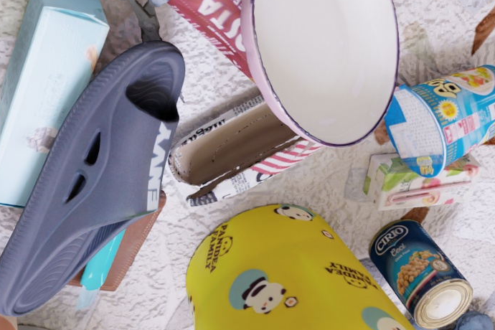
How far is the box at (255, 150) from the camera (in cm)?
62.6
